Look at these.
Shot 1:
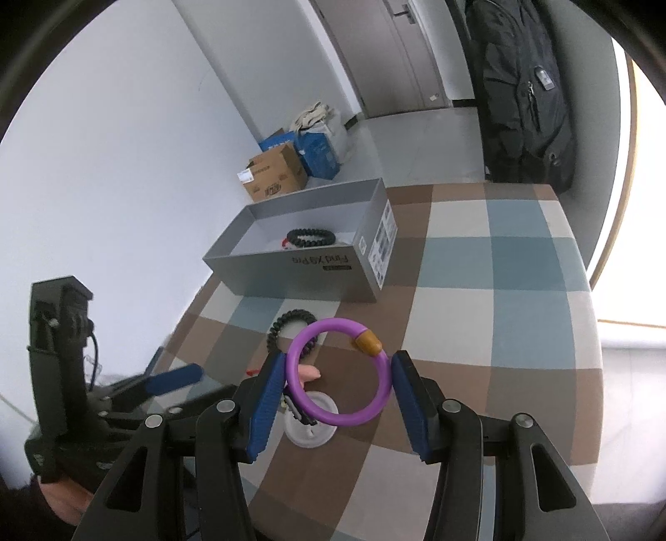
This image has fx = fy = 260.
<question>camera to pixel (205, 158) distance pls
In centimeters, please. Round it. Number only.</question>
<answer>94</answer>
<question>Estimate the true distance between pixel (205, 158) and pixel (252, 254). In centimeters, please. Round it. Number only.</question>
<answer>108</answer>
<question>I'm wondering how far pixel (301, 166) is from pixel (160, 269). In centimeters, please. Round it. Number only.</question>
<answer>80</answer>
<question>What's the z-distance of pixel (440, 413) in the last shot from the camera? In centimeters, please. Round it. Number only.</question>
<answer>7</answer>
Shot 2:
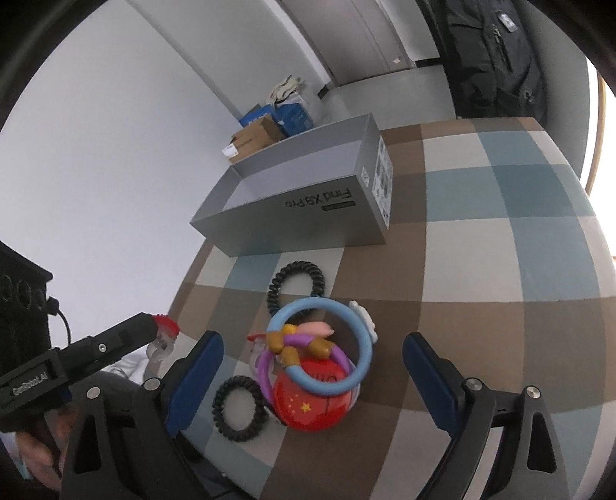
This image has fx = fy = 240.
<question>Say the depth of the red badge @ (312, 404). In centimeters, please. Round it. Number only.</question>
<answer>10</answer>
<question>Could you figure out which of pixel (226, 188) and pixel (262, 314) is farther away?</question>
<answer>pixel (226, 188)</answer>
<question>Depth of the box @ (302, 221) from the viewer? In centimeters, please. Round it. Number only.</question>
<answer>17</answer>
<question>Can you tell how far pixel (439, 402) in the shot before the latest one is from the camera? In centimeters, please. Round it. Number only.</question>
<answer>7</answer>
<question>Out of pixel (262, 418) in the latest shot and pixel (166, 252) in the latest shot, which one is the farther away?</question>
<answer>pixel (166, 252) in the latest shot</answer>
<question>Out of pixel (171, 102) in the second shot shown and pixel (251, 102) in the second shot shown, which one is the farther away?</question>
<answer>pixel (251, 102) in the second shot shown</answer>
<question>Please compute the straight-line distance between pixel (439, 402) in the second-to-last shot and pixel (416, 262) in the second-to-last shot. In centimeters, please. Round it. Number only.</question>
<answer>16</answer>
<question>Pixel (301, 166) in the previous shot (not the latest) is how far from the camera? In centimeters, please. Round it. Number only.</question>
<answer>113</answer>
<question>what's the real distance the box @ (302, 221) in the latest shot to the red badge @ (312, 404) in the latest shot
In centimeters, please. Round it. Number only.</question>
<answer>12</answer>
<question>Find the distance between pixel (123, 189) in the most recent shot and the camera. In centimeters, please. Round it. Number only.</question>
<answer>69</answer>
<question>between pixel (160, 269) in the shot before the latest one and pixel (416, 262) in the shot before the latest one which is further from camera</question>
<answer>pixel (160, 269) in the shot before the latest one</answer>
